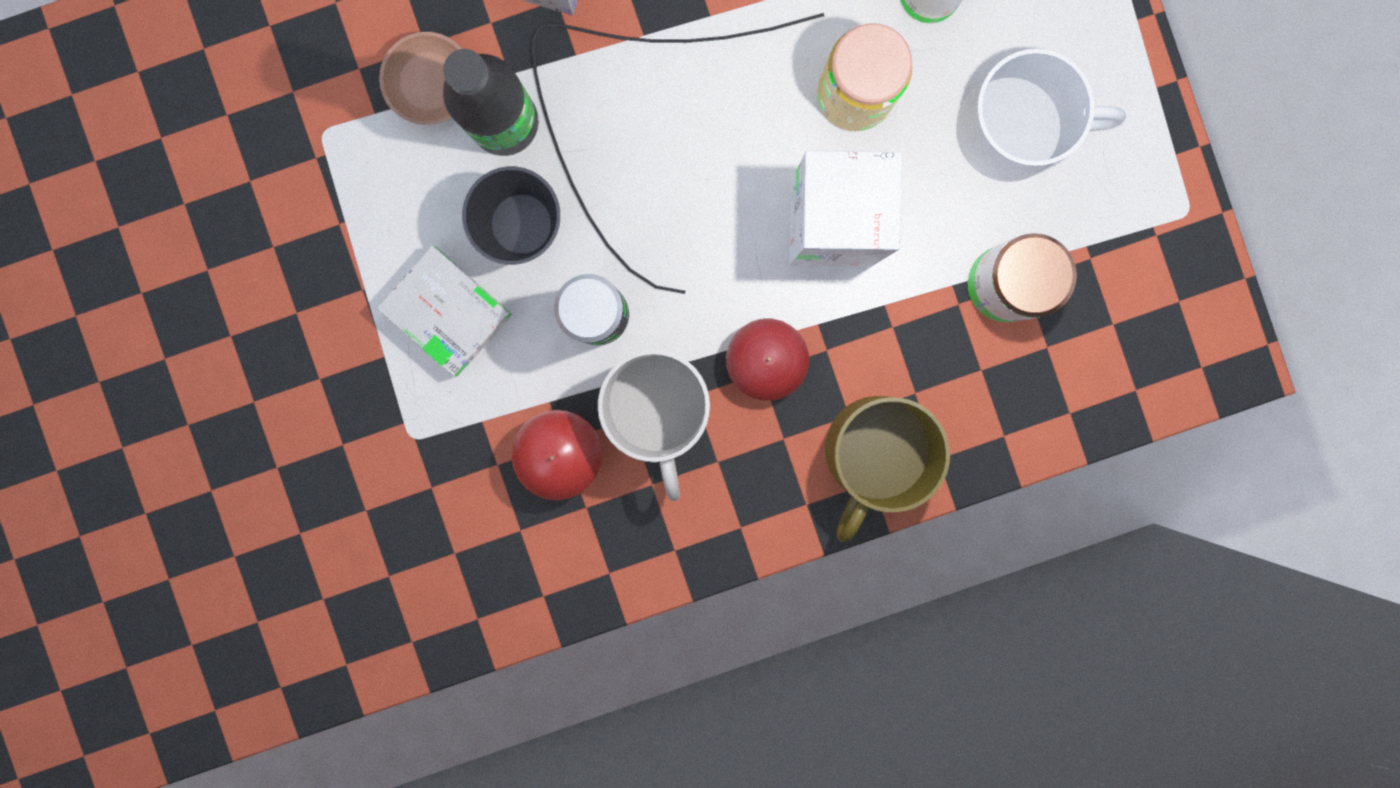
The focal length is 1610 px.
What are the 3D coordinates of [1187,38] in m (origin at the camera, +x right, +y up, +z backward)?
(0.623, 0.454, -2.054)

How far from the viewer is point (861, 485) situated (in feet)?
4.501

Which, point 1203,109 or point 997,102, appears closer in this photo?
point 997,102

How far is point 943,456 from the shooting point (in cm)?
128.6

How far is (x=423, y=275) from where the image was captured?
4.411 ft

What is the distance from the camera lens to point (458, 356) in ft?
4.413

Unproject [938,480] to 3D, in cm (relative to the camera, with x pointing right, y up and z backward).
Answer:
(19.0, -6.9, -127.8)

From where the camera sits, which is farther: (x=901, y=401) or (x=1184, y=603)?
(x=1184, y=603)

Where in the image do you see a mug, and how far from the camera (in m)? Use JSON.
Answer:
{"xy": [654, 409], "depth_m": 1.371}

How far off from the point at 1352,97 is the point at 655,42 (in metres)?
1.113

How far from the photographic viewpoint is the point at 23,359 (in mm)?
1374

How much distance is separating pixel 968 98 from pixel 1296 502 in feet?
3.234

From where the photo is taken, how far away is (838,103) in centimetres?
127.8

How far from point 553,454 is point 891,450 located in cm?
29.0

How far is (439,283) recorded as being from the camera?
1.344 meters

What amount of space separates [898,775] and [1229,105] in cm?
111.2

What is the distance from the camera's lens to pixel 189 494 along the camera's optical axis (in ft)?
4.513
